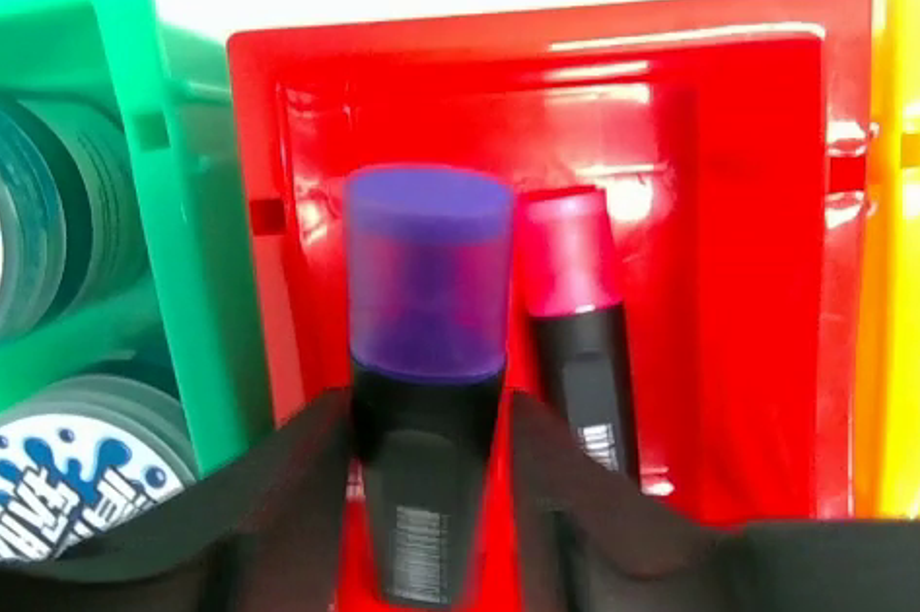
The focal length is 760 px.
Q1. Quick check: fingertips to the red bin near x=745, y=234, along the approach axis, how far in millimetres? Just the number.
A1. 48

Q2. remaining fingertip advance to the pink-capped highlighter near x=578, y=327 in millimetres? Just the number.
A2. 50

Q3. How far ahead of the fingertips is the green bin near x=121, y=37, measured along the gripper's pointing direction in millimetres? Just the number.
A3. 48

Q4. From fingertips to the purple-capped highlighter near x=428, y=292, what's the distance in millimetres? Just the number.
A4. 37

Q5. is the gripper right of the green bin near x=121, y=37
Yes or no?
A5. Yes

Q6. gripper has to go left to reach the red bin near x=745, y=234? Yes or no?
A6. No

Q7. With respect to the gripper, is the pink-capped highlighter near x=578, y=327 located on the left or on the right?
A7. right

